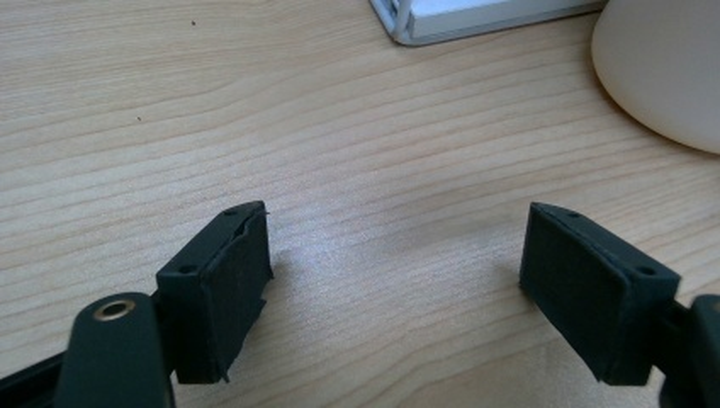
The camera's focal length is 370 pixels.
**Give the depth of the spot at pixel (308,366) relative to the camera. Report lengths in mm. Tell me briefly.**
Roughly 94mm from the viewpoint.

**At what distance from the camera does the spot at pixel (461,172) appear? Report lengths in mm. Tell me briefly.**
About 123mm from the camera.

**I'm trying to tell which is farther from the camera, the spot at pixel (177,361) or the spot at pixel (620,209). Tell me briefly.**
The spot at pixel (620,209), I'd say.

